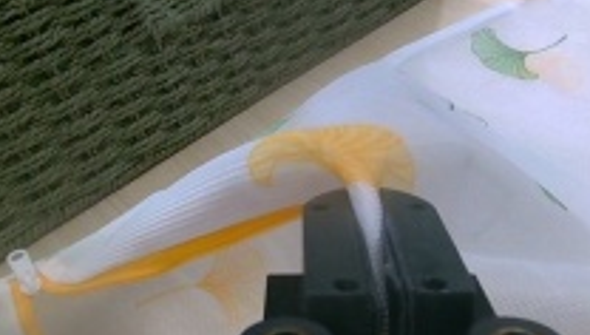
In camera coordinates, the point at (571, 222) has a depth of 270 millimeters.
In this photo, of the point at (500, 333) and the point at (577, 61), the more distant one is the point at (577, 61).
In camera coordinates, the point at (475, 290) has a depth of 78 millimeters.
